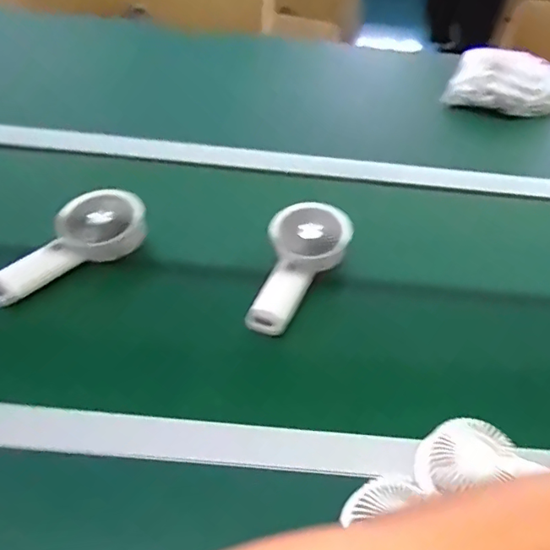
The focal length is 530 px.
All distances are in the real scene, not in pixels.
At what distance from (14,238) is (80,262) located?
2.101 ft

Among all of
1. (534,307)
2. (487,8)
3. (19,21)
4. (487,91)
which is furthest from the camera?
(487,8)

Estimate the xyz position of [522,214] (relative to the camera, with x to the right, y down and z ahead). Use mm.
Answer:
(318, -78, 646)

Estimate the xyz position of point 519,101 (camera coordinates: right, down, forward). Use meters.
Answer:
(0.405, -0.284, 0.852)

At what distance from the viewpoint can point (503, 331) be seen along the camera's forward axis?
64.7 cm

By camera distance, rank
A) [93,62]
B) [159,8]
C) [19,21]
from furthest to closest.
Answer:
[159,8], [93,62], [19,21]

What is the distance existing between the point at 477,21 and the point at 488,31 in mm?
78

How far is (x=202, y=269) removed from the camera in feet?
2.414

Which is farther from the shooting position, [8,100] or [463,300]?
[8,100]

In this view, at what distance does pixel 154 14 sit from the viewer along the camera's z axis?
1.462 m

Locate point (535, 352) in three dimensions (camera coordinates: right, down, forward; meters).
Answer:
(0.339, 0.100, 0.635)

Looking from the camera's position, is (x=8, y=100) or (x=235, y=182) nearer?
(x=235, y=182)

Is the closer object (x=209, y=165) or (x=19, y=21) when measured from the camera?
(x=209, y=165)

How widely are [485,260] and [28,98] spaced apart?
1.101m

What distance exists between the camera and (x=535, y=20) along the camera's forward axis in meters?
1.771

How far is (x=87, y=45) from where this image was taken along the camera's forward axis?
1.273 m

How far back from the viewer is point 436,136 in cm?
93.5

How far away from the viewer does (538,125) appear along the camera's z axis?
870mm

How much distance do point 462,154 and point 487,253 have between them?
0.342 meters

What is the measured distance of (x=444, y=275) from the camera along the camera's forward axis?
655 millimetres

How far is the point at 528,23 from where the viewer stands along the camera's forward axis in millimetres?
1786

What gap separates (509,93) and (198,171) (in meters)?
0.516

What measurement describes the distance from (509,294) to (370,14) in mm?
2315
